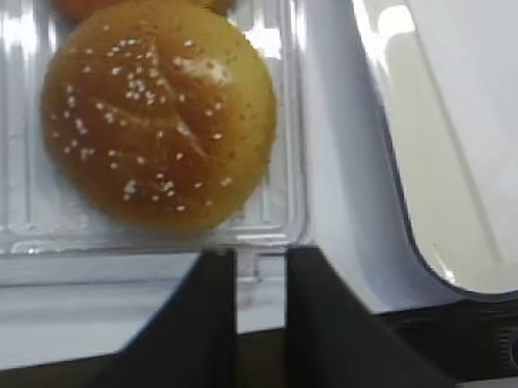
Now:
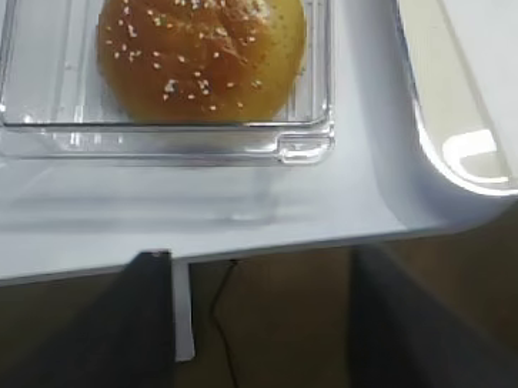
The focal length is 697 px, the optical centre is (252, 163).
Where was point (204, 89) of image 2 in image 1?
[169, 190]
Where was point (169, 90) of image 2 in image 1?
[129, 191]
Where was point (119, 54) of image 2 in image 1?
[69, 150]
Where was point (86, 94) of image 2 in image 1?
[38, 170]
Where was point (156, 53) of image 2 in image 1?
[111, 152]
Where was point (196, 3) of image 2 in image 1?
[151, 98]
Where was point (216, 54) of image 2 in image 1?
[179, 155]
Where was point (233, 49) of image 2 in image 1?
[198, 147]
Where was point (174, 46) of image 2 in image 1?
[131, 145]
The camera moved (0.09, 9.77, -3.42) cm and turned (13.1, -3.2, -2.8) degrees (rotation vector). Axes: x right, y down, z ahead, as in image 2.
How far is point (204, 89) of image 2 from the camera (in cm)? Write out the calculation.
In image 1: (169, 190)
Lens distortion: small
Without the rotation = (169, 190) rotated by (-13.1, 3.2, 2.8) degrees = (201, 350)
Disparity in y = 350 - 89 = 261 px
Pixels from centre = 350 - 163 = 187 px
Depth = (focal length * move down - pixels from centre * move ahead) / disparity = (697 * 9.77 - 187 * (-3.42)) / 261 = (6809.69 - (-639.54)) / 261 = 7449.23 / 261 = 28.5 cm
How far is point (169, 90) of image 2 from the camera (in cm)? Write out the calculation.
In image 1: (129, 191)
Lens distortion: small
Without the rotation = (129, 191) rotated by (-13.1, 3.2, 2.8) degrees = (160, 349)
Disparity in y = 349 - 90 = 259 px
Pixels from centre = 349 - 163 = 186 px
Depth = (focal length * move down - pixels from centre * move ahead) / disparity = (697 * 9.77 - 186 * (-3.42)) / 259 = (6809.69 - (-636.12)) / 259 = 7445.81 / 259 = 28.7 cm
